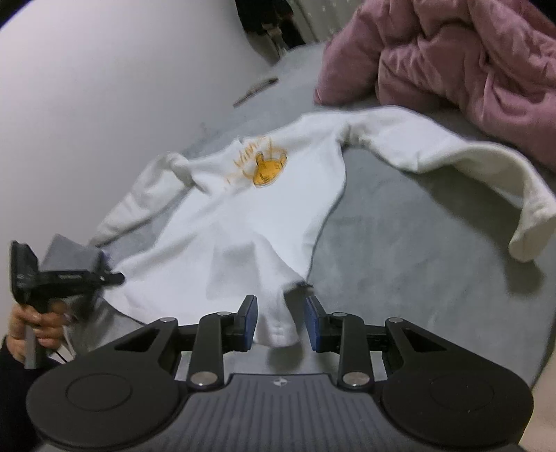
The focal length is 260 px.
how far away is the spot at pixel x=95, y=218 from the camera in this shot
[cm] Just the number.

105.1

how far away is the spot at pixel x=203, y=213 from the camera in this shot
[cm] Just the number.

39.4

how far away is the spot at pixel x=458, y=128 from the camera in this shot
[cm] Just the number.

27.0

